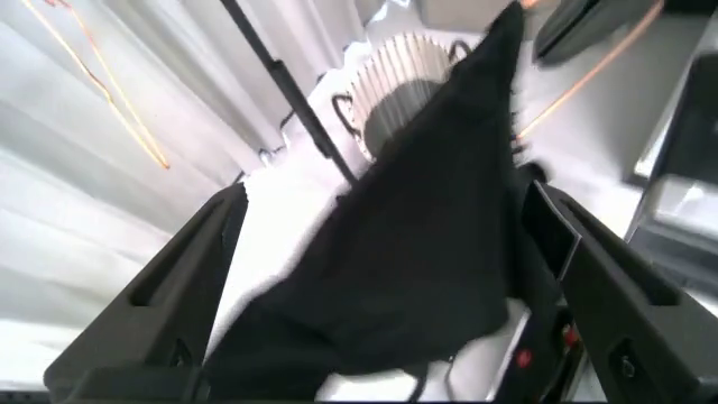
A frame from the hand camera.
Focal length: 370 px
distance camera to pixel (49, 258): 1.15 metres
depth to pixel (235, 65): 1.34 metres
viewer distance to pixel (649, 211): 0.39 metres
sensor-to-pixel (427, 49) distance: 1.04 metres
